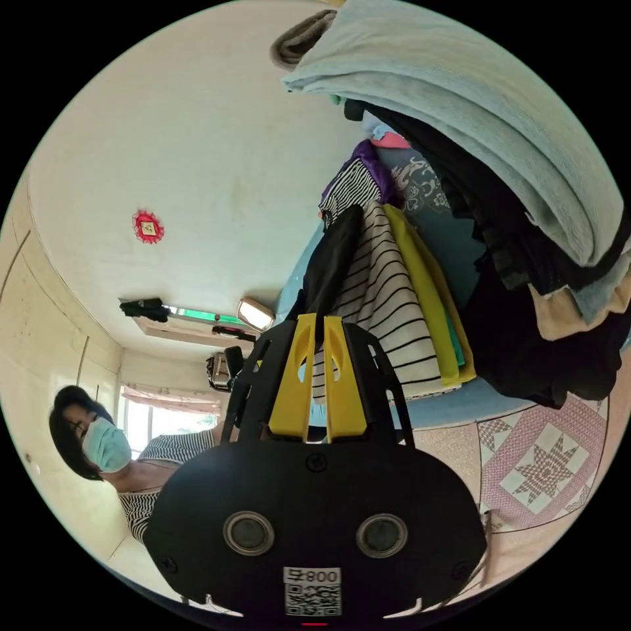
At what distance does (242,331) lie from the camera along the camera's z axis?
223.7cm

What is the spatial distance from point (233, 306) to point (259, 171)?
57.85 inches

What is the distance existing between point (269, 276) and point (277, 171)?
893mm

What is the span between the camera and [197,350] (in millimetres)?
3117

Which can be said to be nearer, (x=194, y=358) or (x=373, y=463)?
(x=373, y=463)

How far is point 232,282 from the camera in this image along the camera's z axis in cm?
156.0

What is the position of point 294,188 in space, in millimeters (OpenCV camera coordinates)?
(-134, -746, 886)

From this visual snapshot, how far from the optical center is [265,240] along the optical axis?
1202 mm

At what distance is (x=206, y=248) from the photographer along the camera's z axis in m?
1.17

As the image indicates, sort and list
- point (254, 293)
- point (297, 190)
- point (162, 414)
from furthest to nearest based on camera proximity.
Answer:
point (162, 414)
point (254, 293)
point (297, 190)

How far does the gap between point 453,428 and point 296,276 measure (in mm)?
1503

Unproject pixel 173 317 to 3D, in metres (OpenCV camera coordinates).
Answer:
(-1.749, -0.038, 1.843)

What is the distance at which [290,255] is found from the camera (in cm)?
135.4

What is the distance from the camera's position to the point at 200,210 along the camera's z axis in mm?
892

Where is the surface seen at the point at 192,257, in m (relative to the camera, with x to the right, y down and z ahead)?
(-0.996, -0.503, 1.216)

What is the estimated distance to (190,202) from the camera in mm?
827

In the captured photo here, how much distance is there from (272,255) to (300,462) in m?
1.44

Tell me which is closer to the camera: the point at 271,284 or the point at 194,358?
the point at 271,284

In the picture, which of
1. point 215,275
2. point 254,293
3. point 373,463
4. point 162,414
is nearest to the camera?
point 373,463

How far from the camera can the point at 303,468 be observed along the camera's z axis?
43mm

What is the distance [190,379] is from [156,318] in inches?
95.54

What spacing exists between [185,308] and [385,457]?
2416 millimetres

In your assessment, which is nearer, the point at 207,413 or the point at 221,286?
the point at 221,286
